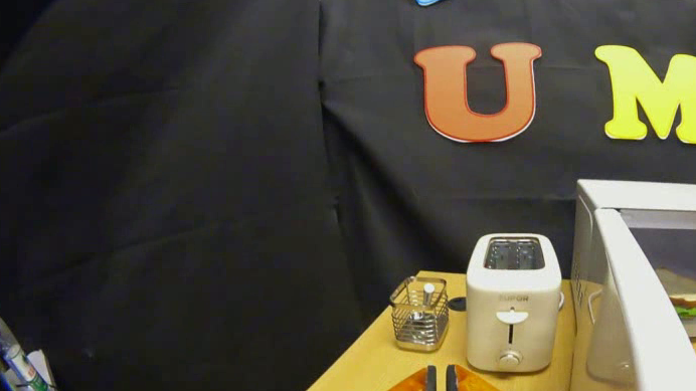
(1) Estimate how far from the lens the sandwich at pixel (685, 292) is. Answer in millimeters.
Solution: approximately 247 mm
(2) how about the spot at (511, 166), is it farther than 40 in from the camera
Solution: nope
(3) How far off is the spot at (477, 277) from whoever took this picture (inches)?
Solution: approximately 13.3 in
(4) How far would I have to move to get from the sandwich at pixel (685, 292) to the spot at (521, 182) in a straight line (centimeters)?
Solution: approximately 46.9 cm
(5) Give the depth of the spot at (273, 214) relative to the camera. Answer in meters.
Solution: approximately 0.738 m
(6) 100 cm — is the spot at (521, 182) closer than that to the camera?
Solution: yep
